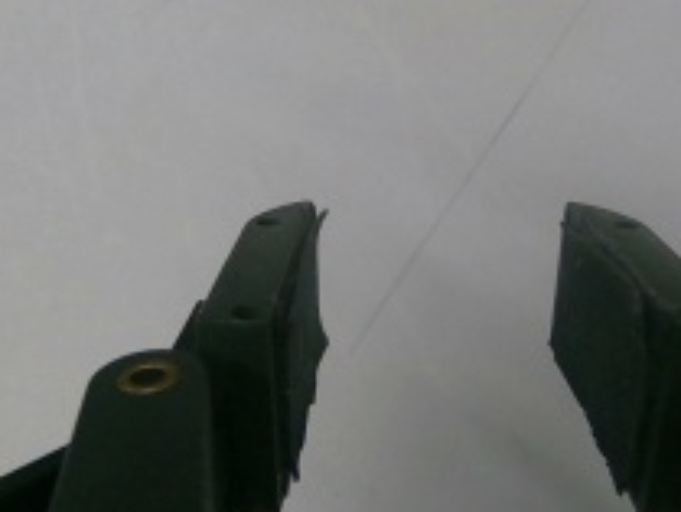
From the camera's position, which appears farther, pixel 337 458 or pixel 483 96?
pixel 483 96

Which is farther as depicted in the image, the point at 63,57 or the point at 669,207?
the point at 63,57

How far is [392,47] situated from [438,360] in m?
0.091

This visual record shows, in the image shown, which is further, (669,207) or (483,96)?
(483,96)

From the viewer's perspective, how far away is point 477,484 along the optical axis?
13.7 cm

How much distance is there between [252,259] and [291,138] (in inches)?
4.12

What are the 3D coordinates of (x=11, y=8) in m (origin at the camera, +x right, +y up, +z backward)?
(-0.111, 0.084, -0.245)

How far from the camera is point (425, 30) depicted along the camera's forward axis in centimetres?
19.3

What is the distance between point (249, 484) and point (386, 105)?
12.7 centimetres

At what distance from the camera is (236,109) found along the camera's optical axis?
198mm

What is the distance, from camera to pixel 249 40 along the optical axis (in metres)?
0.209

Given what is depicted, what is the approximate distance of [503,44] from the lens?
0.185 m

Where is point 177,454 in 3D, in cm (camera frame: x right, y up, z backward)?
(-1.4, -1.7, -6.1)

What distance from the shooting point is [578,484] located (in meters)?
0.132

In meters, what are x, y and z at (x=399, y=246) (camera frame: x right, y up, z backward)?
(0.014, 0.002, -0.165)

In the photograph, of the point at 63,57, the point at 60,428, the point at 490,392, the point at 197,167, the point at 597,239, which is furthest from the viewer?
the point at 63,57

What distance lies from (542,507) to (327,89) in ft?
0.388

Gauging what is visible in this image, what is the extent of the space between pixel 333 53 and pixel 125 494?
0.527ft

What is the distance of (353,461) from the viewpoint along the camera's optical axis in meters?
0.145

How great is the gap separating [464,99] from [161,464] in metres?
0.141

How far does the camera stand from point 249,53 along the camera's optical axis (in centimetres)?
20.7

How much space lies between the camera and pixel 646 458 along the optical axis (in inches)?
2.95

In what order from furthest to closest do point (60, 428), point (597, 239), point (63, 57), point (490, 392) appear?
point (63, 57)
point (60, 428)
point (490, 392)
point (597, 239)
